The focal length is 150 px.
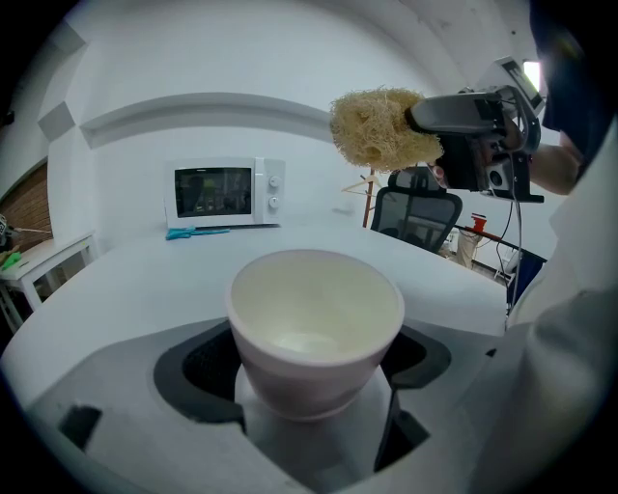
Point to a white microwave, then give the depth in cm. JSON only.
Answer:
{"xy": [224, 194], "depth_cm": 44.2}

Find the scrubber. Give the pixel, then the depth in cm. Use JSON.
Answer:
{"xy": [383, 128], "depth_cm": 7.6}

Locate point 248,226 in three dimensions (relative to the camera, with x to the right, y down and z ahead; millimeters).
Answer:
(-235, -76, 543)

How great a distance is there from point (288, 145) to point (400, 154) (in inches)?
40.26

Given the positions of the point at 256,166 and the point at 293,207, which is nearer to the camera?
the point at 256,166

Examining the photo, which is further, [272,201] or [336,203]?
[336,203]

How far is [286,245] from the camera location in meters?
0.38

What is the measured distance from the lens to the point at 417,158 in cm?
8.9

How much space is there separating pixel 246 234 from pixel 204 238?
0.13 meters

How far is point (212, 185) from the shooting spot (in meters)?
0.42

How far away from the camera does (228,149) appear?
2.421ft

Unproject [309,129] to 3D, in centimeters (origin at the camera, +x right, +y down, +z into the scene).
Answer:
(0.5, -83.4, 88.3)

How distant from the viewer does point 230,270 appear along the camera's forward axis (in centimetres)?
23.4

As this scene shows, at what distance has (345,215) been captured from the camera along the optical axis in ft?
4.12

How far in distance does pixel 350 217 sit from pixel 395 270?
107.0 centimetres

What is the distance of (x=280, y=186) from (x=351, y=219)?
933 millimetres

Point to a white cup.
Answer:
(316,327)

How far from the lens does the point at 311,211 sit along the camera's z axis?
3.641 feet

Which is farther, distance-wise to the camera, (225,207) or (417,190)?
(417,190)

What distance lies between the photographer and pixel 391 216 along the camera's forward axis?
0.81 metres
